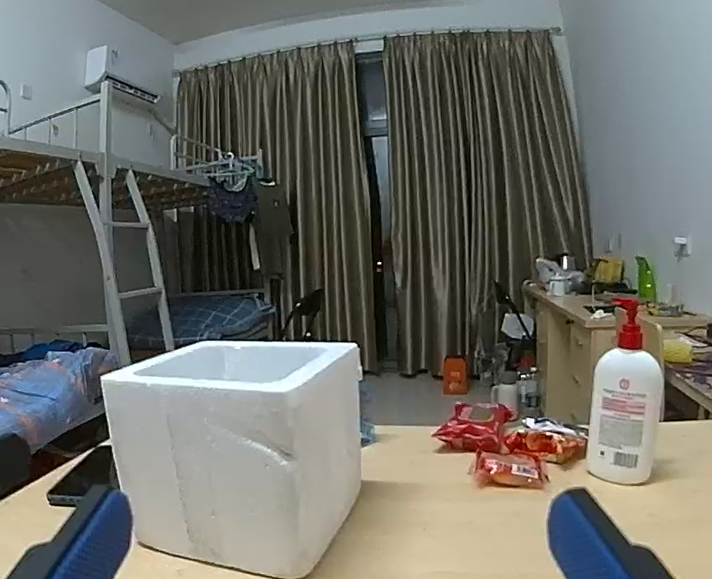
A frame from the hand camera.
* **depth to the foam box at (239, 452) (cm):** 34
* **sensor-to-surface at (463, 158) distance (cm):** 368
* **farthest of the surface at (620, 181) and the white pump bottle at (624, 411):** surface at (620, 181)
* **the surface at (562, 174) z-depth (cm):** 351
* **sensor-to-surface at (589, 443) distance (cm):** 50
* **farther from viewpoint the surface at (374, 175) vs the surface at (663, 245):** surface at (374, 175)
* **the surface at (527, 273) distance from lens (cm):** 363
